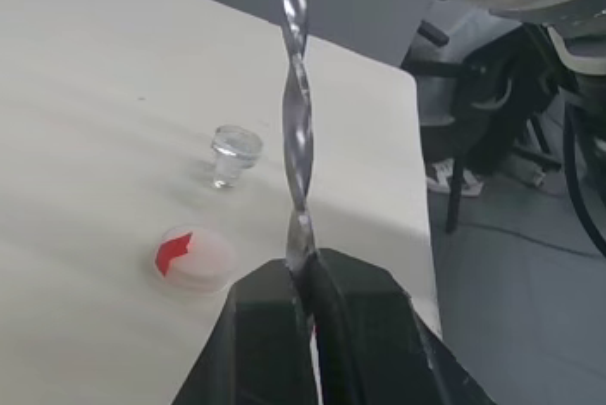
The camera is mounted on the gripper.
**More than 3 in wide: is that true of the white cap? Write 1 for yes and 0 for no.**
0

